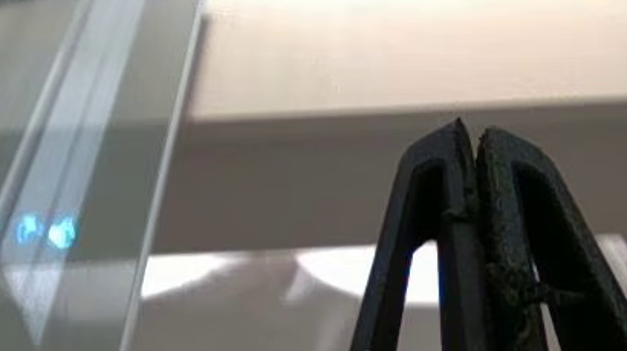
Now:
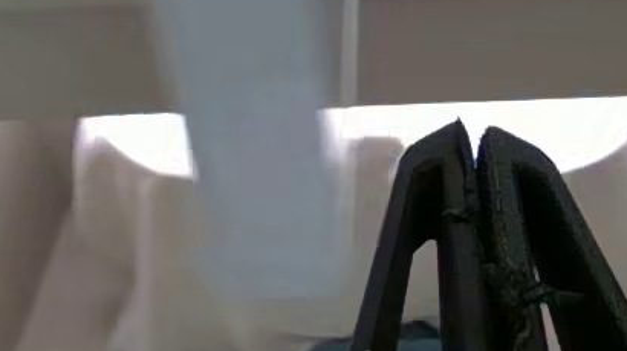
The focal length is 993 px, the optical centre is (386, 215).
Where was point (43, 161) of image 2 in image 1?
out of view
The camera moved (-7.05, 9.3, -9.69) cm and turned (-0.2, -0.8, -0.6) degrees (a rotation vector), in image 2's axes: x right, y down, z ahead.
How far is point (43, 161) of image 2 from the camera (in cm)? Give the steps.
Match in image 1: out of view, so can't triangulate
Depth by eye ≈ 110.0 cm
